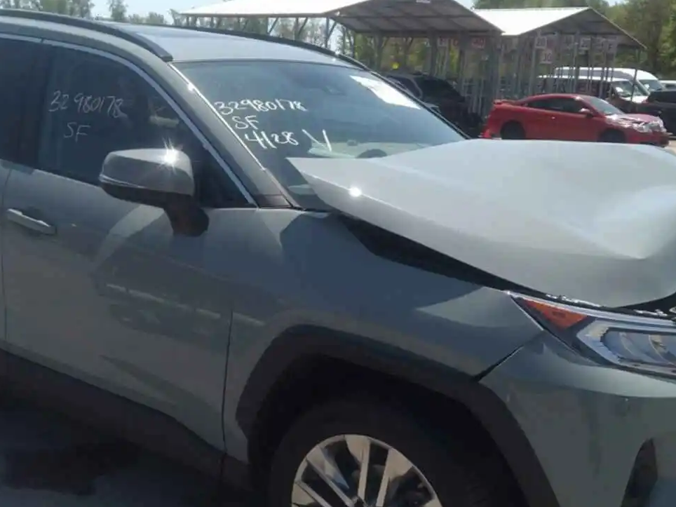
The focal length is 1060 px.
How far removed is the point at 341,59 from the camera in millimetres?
5052

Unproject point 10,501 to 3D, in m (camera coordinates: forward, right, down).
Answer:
(4.19, -1.32, 0.99)

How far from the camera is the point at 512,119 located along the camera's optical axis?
89.5 feet

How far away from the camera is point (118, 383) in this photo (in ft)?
12.6

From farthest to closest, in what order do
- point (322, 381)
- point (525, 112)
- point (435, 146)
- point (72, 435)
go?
1. point (525, 112)
2. point (72, 435)
3. point (435, 146)
4. point (322, 381)

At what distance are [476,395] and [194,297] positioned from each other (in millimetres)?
1073

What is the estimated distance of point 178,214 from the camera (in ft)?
11.7

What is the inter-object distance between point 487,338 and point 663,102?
112 feet

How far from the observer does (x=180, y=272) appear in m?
3.58

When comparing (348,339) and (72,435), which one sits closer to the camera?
(348,339)

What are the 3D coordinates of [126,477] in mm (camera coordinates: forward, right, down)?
(4496, -907, 960)

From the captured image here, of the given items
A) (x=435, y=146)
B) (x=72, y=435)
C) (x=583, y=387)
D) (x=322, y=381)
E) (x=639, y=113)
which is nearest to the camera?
(x=583, y=387)

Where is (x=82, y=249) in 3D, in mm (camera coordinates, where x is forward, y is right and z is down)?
(3852, -936, -13)

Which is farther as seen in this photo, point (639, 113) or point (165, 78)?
point (639, 113)

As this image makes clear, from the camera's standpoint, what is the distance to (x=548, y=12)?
3523 cm

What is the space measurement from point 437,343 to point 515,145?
1.34 m

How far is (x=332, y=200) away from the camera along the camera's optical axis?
325 cm

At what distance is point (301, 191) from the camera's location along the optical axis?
3536 millimetres

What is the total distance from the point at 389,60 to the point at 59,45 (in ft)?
157

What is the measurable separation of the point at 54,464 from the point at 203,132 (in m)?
1.77

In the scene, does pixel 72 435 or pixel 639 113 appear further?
pixel 639 113

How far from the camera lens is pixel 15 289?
411 centimetres

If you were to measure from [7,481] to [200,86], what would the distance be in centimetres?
186
